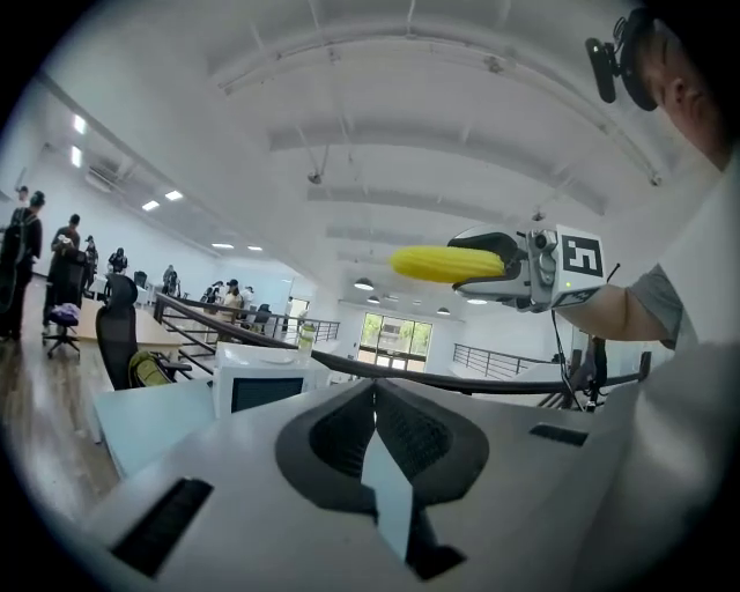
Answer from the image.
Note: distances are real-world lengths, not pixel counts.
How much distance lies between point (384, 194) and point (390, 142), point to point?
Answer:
approximately 1.41 m
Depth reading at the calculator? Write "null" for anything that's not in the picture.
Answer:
null
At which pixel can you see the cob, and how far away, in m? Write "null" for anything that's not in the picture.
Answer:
(449, 264), 0.21 m
